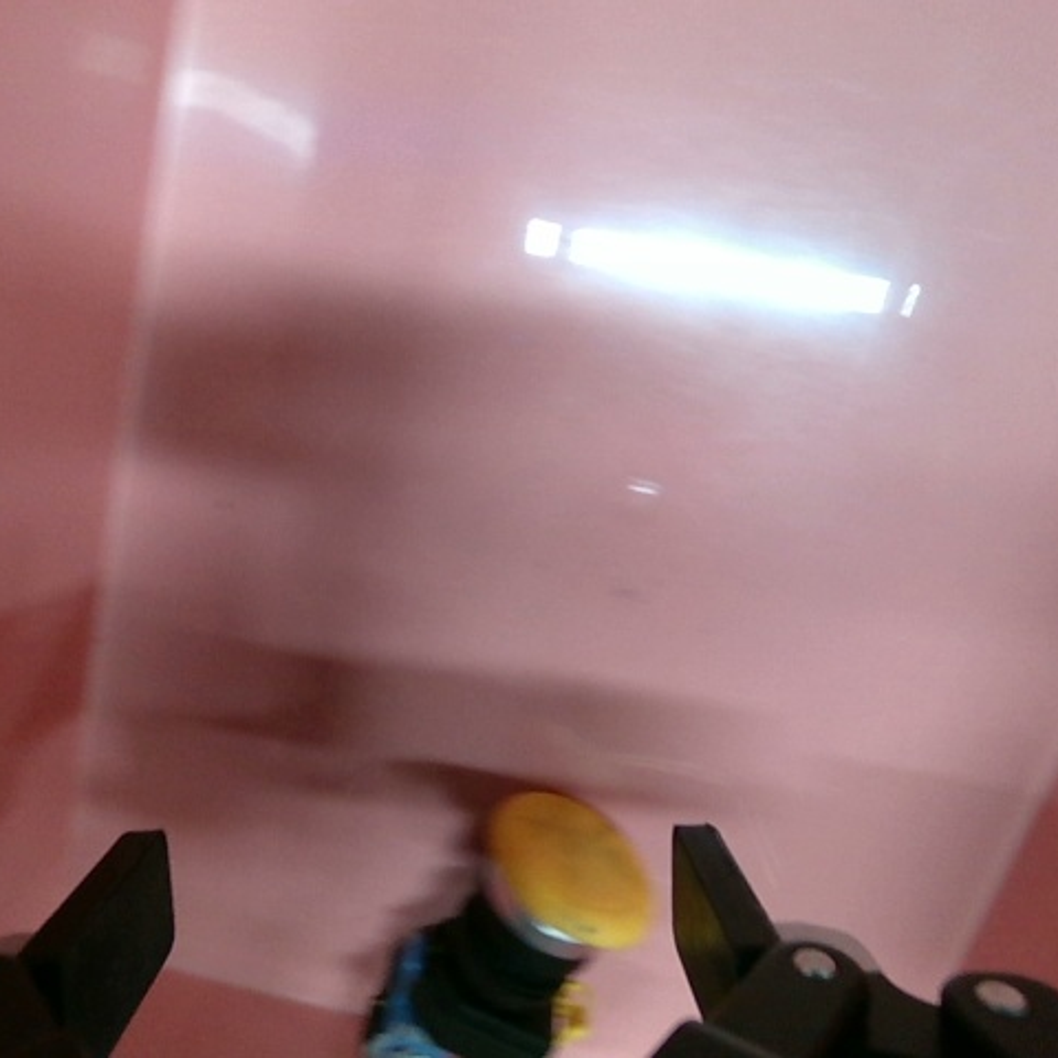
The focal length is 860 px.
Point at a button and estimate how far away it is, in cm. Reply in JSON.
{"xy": [567, 871], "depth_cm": 18.1}
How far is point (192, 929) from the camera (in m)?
0.211
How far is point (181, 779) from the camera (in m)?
0.199
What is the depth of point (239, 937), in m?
0.210
